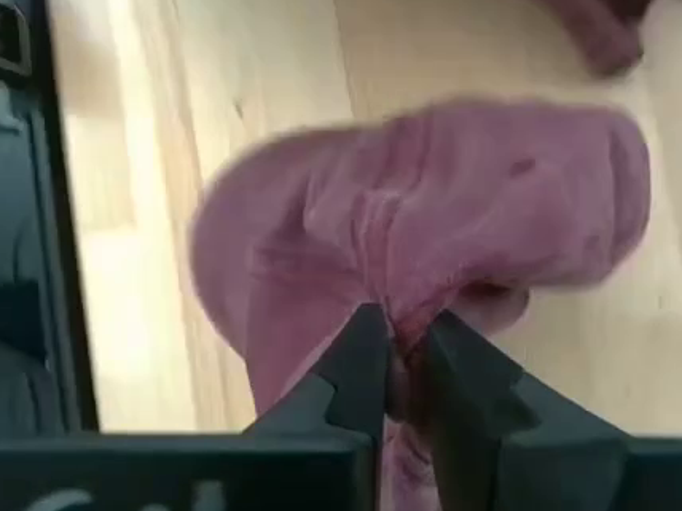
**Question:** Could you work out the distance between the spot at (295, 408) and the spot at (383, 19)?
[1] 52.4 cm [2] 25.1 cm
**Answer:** 2

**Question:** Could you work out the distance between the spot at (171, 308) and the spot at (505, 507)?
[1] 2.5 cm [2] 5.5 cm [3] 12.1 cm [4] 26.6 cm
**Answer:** 4

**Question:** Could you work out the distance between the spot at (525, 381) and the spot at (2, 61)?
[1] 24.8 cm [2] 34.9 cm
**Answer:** 2

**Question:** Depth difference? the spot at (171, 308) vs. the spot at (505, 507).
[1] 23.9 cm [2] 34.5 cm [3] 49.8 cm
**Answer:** 1

